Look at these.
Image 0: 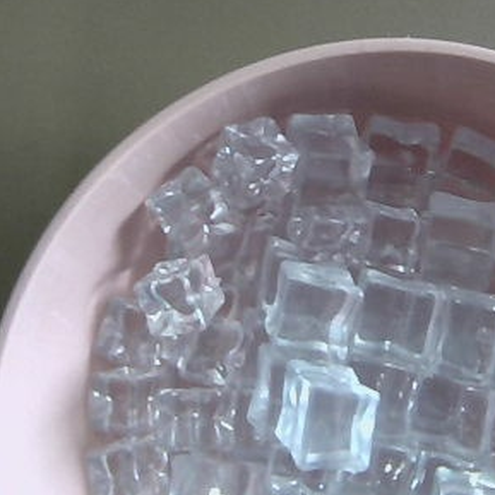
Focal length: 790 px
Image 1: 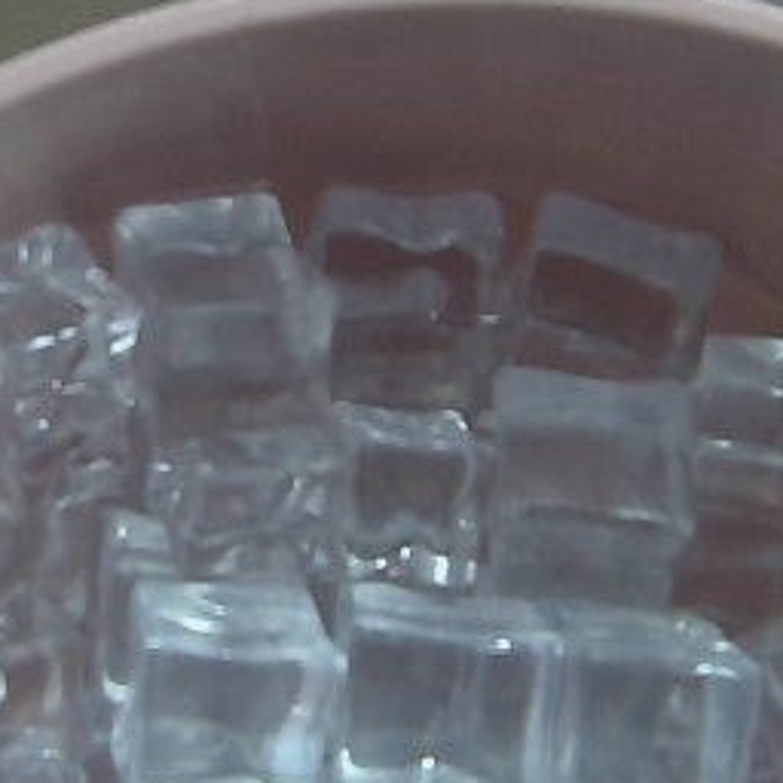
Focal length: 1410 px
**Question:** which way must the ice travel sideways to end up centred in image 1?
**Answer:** Left

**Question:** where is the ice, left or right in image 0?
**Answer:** Right

